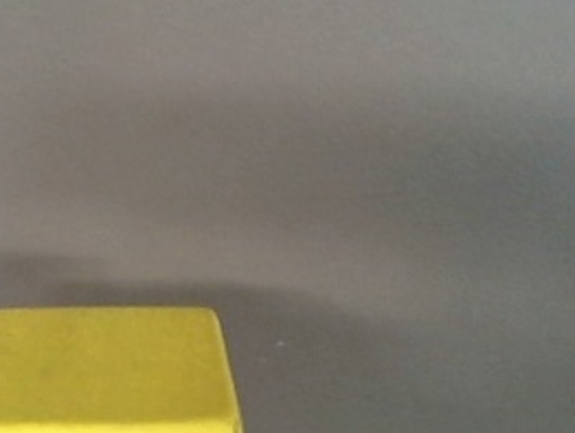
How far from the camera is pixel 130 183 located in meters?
0.200

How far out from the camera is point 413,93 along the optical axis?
0.666ft

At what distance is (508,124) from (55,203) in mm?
108

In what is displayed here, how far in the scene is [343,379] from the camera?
0.224 m

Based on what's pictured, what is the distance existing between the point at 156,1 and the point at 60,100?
3.2 cm

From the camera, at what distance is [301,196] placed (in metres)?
0.207

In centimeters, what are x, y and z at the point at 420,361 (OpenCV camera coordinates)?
(3.3, 3.7, 22.5)

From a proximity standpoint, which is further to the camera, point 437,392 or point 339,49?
point 437,392

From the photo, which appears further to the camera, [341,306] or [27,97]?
[341,306]

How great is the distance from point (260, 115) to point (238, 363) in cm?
6.4

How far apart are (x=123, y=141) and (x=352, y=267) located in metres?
0.064

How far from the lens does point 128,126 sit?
7.69 inches

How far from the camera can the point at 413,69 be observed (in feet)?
0.659

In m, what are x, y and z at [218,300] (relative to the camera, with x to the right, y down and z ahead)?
(-0.018, 0.021, 0.213)

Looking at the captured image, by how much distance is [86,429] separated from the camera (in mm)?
130

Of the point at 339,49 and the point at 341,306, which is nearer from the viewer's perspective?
the point at 339,49

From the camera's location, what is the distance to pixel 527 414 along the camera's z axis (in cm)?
23.5

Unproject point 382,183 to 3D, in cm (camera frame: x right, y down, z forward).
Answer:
(2.2, -0.8, 20.9)

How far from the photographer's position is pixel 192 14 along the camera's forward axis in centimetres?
19.0

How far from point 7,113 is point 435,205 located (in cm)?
10.4

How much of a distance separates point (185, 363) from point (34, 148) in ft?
0.231
